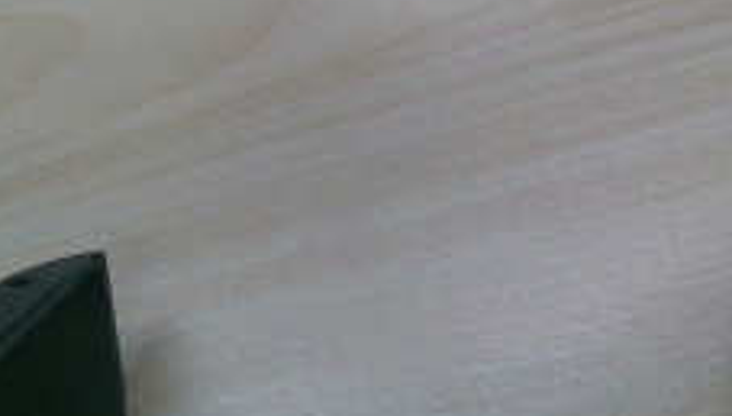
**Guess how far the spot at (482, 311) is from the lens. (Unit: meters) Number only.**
0.111

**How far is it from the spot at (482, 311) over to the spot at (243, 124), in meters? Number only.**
0.055

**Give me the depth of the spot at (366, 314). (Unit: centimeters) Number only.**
11.2

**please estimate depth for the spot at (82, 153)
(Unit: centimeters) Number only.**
12.7

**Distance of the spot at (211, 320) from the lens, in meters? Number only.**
0.112

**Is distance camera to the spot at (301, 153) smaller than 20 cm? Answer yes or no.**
Yes.

